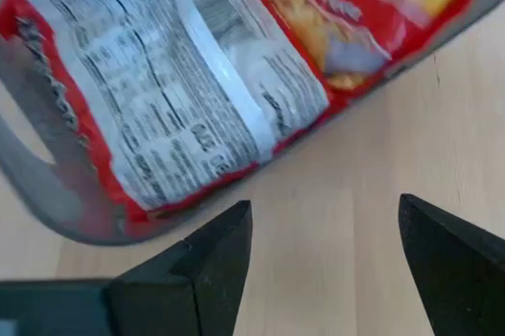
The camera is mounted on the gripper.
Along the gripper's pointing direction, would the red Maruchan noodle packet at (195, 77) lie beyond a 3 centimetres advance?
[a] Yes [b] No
[a]
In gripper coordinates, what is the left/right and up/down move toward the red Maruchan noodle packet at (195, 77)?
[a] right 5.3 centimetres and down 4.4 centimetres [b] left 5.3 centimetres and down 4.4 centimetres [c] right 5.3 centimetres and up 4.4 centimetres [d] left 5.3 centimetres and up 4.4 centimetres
[d]
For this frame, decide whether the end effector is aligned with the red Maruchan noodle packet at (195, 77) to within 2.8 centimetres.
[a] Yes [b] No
[b]
